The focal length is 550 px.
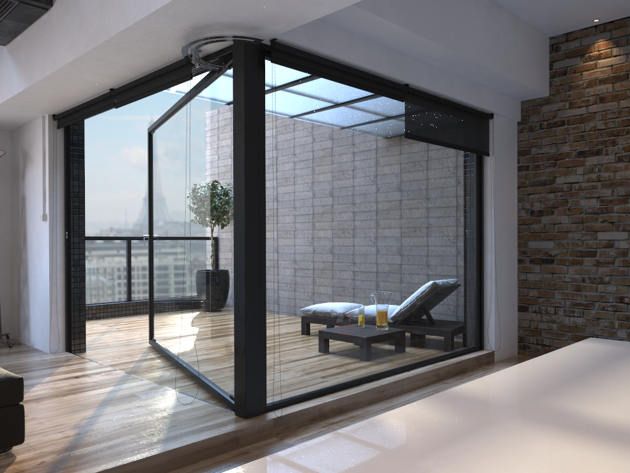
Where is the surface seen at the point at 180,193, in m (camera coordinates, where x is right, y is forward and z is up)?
(-1.04, 4.20, 0.40)

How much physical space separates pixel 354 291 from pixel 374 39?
1.63 metres

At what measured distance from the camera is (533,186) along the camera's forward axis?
194 inches

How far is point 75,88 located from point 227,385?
2377mm

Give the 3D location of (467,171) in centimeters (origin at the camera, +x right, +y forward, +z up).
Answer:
(130, 466, 63)

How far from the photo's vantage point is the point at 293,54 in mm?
3063

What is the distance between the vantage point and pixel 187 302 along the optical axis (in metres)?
4.05

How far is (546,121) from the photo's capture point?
486 cm

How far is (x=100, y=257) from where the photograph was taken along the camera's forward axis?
713cm

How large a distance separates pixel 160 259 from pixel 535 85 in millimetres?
3571

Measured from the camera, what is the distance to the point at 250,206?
2949 mm

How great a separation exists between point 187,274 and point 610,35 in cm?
391

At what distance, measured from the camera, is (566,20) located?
175 inches

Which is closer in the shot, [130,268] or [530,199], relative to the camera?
[530,199]

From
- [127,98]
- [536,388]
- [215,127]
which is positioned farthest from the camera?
[127,98]

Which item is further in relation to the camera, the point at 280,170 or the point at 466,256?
the point at 466,256

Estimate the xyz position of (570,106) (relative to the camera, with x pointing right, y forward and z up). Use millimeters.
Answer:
(2207, 4709, 1196)

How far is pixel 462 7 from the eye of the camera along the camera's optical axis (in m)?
3.77

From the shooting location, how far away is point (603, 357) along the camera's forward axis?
115 centimetres

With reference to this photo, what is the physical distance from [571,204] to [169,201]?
135 inches

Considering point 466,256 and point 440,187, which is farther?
point 466,256

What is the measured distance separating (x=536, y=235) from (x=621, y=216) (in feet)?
2.33

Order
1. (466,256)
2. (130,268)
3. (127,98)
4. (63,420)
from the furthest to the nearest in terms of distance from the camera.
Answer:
(130,268) > (466,256) > (127,98) > (63,420)
